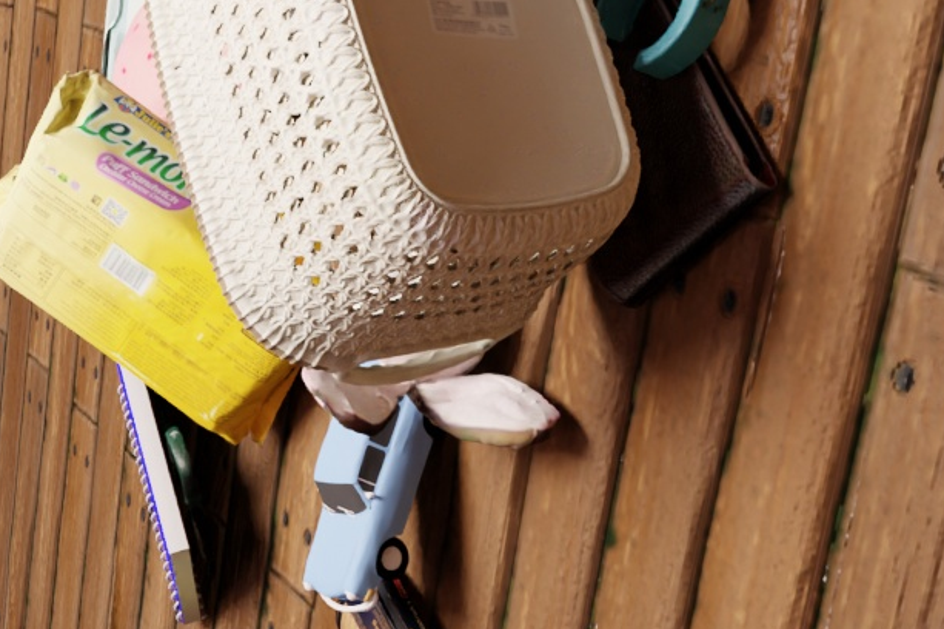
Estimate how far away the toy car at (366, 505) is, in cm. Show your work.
Opposite edges: (406, 396), (335, 610)
Physical size ~ 12.6 cm
Size in the image = sqrt((406 - 335)**2 + (610 - 396)**2) = 225 px
Focal length ~ 1410 px
Distance = focal length * physical size / size in the image = 1410 * 12.6 / 225 = 79.0 cm
